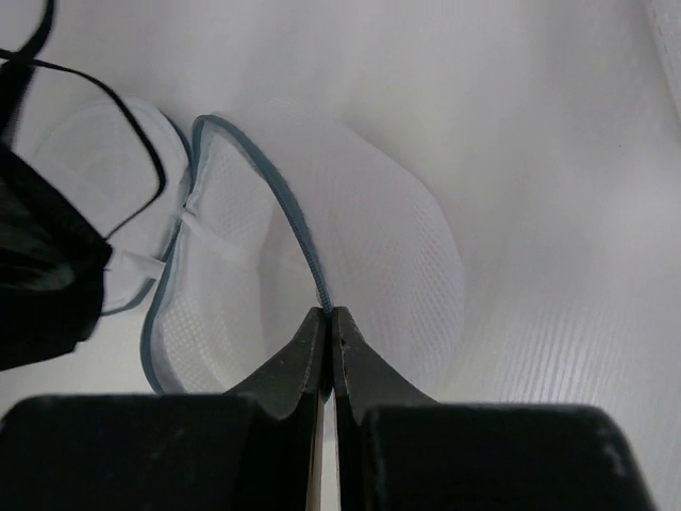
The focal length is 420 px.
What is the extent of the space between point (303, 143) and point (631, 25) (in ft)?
0.68

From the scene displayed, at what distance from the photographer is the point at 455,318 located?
0.25 metres

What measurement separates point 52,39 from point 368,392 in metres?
0.42

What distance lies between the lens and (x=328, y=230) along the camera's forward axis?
0.26 meters

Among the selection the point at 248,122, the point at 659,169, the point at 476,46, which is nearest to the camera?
the point at 659,169

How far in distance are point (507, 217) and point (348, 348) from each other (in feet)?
0.60

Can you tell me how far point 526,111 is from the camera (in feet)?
0.83

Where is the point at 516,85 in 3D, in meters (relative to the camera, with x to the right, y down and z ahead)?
(0.109, -0.107, 0.256)

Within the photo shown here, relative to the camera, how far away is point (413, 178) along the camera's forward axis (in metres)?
0.27

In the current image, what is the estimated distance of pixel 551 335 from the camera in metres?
0.24

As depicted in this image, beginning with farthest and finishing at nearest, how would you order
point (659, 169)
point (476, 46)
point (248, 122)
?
point (248, 122) → point (476, 46) → point (659, 169)

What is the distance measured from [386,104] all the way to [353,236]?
0.09 metres

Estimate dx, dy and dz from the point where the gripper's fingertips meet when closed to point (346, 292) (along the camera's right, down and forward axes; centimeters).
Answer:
(0.7, 0.0, 10.8)

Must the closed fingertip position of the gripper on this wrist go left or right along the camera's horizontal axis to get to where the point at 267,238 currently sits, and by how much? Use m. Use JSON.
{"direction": "left", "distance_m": 0.044}

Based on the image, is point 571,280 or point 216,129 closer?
point 571,280

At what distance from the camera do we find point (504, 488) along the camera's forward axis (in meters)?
0.03

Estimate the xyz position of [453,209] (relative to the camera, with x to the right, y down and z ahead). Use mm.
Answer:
(70, -31, 259)

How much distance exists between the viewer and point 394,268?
25.5cm

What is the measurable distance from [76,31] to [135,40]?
61 millimetres

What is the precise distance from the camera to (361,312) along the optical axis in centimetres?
25.4

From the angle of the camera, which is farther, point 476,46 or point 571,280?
point 476,46

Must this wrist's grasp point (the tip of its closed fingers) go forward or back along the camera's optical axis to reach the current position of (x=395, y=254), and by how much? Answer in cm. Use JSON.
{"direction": "forward", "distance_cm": 10.7}

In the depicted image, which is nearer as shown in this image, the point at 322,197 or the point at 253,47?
the point at 322,197

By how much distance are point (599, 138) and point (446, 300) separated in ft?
0.43

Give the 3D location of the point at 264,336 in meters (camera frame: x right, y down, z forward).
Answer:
(-0.050, 0.051, 0.274)

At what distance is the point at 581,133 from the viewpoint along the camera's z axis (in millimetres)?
245

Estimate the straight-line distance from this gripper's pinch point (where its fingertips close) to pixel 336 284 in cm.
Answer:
10.9
